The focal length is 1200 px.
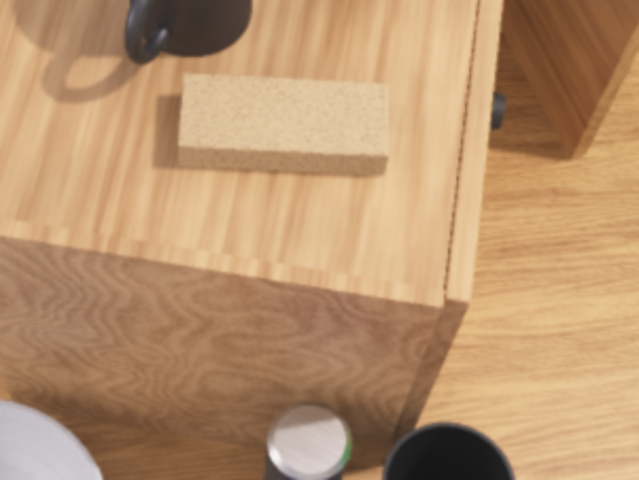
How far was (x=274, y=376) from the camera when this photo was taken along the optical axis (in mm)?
746

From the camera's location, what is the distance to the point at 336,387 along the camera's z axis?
0.747 metres

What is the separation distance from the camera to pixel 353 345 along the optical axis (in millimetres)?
685

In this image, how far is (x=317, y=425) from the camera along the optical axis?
0.747 metres

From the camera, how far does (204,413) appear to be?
0.825 m
